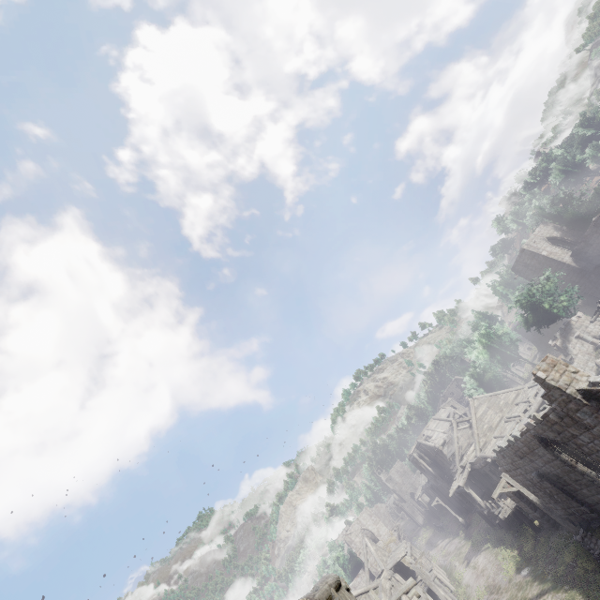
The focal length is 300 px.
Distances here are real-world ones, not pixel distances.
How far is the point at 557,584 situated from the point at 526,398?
50.0ft

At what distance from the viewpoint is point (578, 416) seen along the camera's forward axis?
12.2 metres

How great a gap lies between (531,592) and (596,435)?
12.5 metres

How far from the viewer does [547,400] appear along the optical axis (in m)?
12.9

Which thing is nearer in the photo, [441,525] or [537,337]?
[537,337]

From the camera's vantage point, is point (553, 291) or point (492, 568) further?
point (553, 291)

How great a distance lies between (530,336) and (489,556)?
29.4 m

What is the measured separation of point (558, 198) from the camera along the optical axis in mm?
39469

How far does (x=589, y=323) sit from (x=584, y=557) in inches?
816

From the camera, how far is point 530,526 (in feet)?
72.5

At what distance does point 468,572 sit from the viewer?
29.6 meters

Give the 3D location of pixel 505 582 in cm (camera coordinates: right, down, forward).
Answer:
(1447, 1987, 2109)

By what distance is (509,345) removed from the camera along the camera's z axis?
128 ft

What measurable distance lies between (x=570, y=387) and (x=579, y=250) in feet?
99.0

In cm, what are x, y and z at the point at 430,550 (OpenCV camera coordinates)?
(2144, 4112, 4919)

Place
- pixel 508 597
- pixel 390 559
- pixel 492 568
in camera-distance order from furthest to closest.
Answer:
pixel 390 559 → pixel 492 568 → pixel 508 597

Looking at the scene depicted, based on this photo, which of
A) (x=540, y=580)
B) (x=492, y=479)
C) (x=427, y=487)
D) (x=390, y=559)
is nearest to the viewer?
(x=540, y=580)

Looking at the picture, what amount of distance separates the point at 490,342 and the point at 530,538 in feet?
80.0

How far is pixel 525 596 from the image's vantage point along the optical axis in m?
17.8

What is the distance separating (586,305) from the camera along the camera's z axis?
35.1 meters

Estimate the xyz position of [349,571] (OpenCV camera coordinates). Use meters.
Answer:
(8.38, 46.20, 51.06)

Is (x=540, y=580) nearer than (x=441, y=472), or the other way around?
(x=540, y=580)

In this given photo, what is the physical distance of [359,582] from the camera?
45.2m
